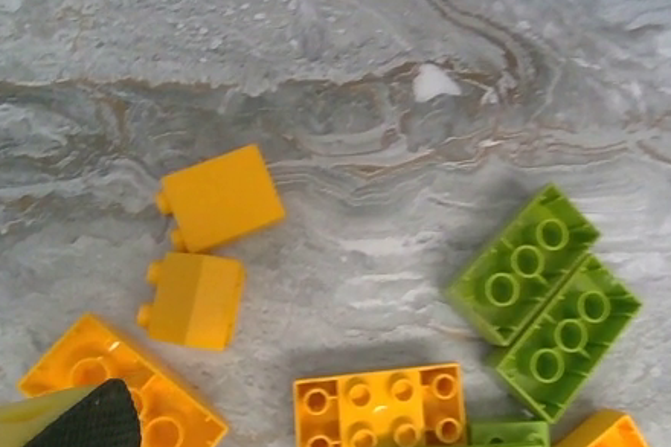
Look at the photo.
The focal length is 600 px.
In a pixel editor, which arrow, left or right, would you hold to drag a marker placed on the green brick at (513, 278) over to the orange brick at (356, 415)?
left
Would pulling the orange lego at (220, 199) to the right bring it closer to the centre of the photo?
yes
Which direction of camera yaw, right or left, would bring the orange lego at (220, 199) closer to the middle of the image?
left
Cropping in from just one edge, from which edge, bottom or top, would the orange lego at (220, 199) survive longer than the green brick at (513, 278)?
bottom
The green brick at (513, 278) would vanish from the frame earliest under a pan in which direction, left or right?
left
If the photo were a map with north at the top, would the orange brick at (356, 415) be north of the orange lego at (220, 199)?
no
